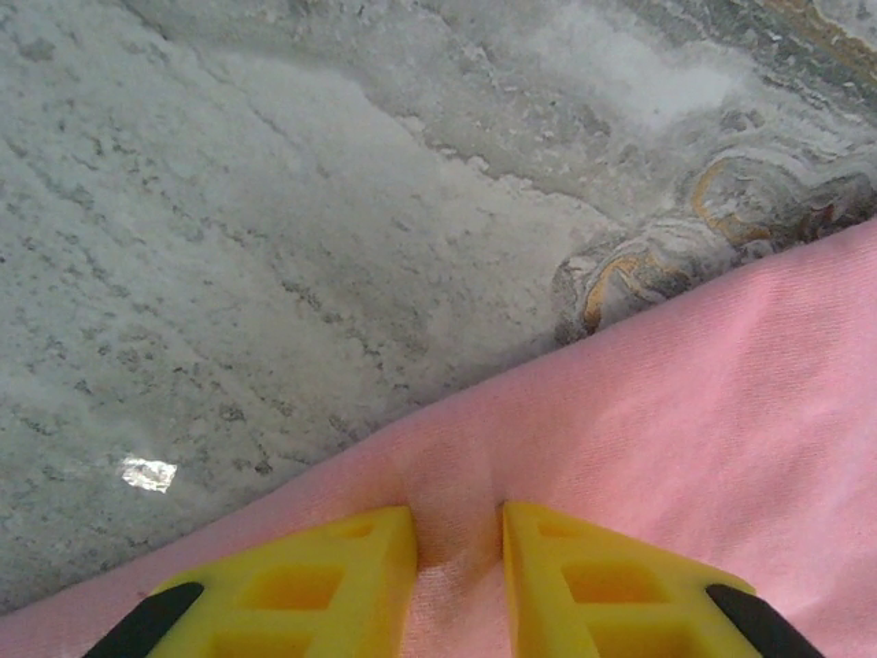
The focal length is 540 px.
by how far is the pink cloth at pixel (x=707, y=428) above or below the gripper axis in the wrist cam image
0.017 m up.
How far must the arm move sideways so the gripper is aligned with the pink cloth?
0.043 m right.
How far must the end effector move forward until its tips are level with the pink cloth?
About 0.007 m.
